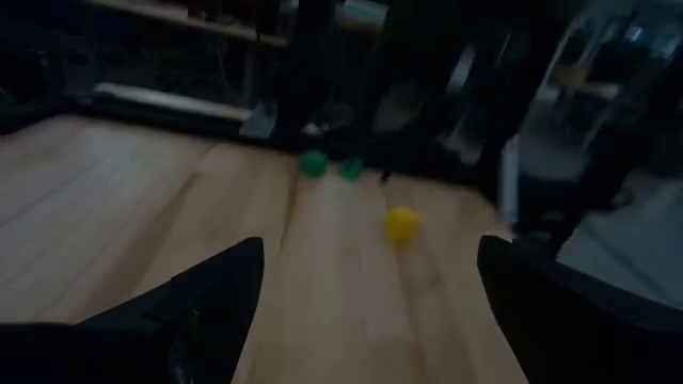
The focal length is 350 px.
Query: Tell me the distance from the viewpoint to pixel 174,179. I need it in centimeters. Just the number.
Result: 45.6
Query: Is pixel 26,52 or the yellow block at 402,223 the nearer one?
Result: yellow block at 402,223
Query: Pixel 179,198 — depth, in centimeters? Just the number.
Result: 42.1
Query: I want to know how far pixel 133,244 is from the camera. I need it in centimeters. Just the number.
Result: 34.0
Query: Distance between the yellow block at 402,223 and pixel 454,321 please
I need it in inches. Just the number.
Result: 5.4
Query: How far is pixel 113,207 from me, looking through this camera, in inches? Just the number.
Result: 15.0
